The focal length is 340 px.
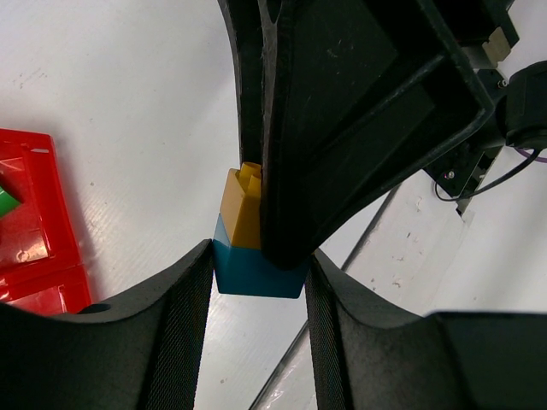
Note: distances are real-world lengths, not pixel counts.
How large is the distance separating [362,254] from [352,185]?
0.34 m

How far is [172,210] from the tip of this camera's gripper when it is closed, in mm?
229

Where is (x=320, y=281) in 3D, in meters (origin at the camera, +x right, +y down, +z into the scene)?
(0.014, 0.023, 0.101)

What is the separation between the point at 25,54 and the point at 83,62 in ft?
0.16

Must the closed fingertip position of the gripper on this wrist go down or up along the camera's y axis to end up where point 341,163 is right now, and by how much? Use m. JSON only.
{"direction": "up", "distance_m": 0.030}

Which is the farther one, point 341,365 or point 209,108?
point 209,108

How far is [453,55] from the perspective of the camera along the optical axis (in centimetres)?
7.8

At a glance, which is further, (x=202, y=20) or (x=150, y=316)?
(x=202, y=20)

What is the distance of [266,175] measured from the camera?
0.318ft

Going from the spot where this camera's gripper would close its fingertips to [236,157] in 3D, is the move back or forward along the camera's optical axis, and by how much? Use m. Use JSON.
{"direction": "forward", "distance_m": 0.227}

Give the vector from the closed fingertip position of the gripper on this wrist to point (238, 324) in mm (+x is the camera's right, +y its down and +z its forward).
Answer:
(-33, 114, 226)

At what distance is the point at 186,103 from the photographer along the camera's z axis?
36.0cm

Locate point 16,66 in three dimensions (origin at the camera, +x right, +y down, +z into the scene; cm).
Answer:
(-24.1, -13.3, 31.2)

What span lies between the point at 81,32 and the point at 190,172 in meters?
0.17

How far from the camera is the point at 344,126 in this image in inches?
3.60

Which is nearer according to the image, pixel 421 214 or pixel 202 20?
pixel 202 20

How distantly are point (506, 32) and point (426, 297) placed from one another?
43.8cm

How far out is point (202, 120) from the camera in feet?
1.20

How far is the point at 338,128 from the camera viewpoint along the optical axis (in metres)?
0.09

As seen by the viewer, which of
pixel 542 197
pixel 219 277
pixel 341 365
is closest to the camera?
pixel 341 365

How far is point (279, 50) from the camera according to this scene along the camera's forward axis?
0.255ft

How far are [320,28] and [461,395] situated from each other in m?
0.08

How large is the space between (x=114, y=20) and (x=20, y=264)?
25.5 cm

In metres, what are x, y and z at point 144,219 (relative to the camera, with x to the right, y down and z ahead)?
(-0.133, 0.013, 0.346)

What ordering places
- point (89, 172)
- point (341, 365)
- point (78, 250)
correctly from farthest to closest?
point (89, 172) → point (78, 250) → point (341, 365)

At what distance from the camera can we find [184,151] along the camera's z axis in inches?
14.13

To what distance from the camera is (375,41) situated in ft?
0.28
